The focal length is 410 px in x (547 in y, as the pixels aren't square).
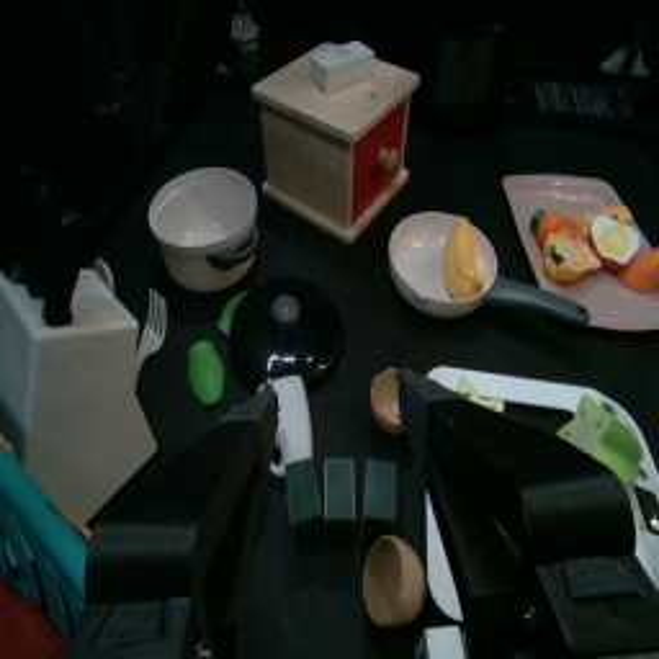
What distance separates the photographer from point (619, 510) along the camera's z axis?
7.2 cm

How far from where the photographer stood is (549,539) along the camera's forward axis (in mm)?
71

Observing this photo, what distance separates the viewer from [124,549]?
0.228 feet

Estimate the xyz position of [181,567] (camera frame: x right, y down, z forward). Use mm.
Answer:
(-26, 30, 69)

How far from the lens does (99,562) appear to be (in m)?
0.069

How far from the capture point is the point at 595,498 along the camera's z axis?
2.84 inches

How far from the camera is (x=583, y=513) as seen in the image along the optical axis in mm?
71

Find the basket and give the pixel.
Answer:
(21, 529)

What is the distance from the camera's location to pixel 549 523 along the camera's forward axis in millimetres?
71

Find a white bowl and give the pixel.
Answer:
(202, 225)

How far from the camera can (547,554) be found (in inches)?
2.79
